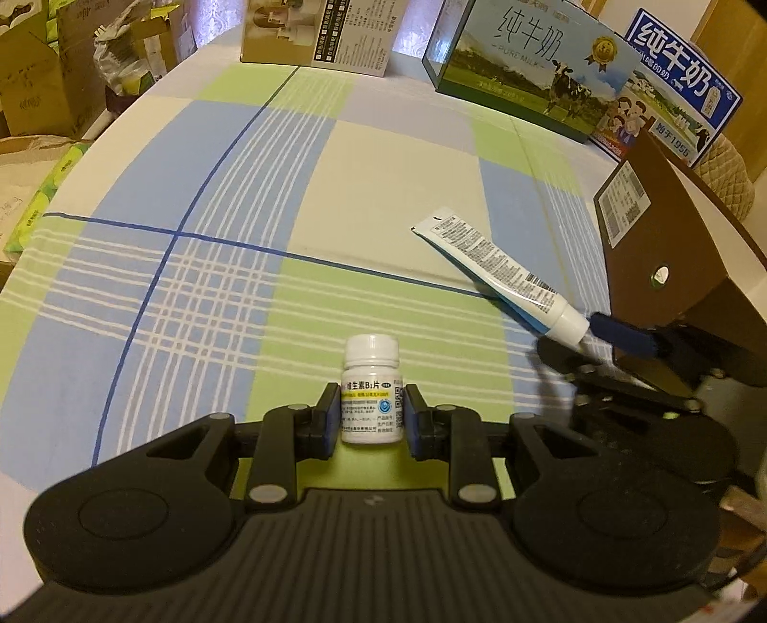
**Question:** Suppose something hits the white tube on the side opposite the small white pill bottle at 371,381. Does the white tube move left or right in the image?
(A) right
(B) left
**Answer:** B

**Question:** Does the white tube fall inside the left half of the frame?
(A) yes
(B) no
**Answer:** B

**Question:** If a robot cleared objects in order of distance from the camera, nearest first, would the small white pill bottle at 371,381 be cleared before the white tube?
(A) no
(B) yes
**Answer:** B

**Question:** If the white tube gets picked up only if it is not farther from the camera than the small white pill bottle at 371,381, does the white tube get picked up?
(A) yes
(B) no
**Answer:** B

